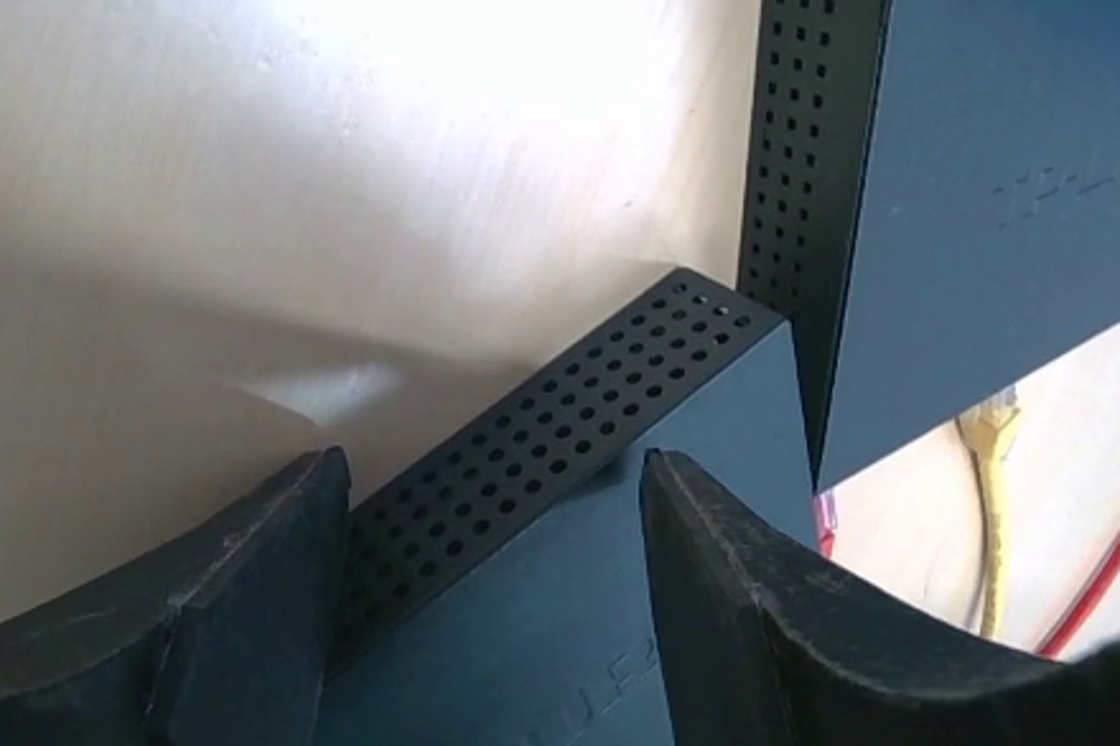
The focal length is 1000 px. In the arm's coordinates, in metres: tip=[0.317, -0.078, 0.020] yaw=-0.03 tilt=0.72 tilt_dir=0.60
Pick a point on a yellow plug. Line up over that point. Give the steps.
Yellow plug: pixel (988, 426)
Spot straight below the gripper: (469, 449)
Offset right in the picture: about 0.172 m
Offset up in the picture: about -0.063 m, ignoring height (the point only appears above the landing spot because of the viewpoint)
Picture right, in the arm's axes = (cos(yaw), sin(yaw)) = (cos(-0.03), sin(-0.03)) = (1.000, -0.030)
Picture up, in the arm's axes = (-sin(yaw), cos(yaw)) = (0.030, 1.000)
Move = offset right * picture right + offset up * picture up = 0.172 * (1.000, -0.030) + (-0.063) * (0.030, 1.000) = (0.170, -0.068) m
Goal = tip + move = (0.317, -0.078) + (0.170, -0.068) = (0.487, -0.146) m
Length of the move = sqrt(0.170^2 + (-0.068)^2) = 0.183 m
Lined up before the move (within 0.02 m)? 0.183 >= 0.02, so no
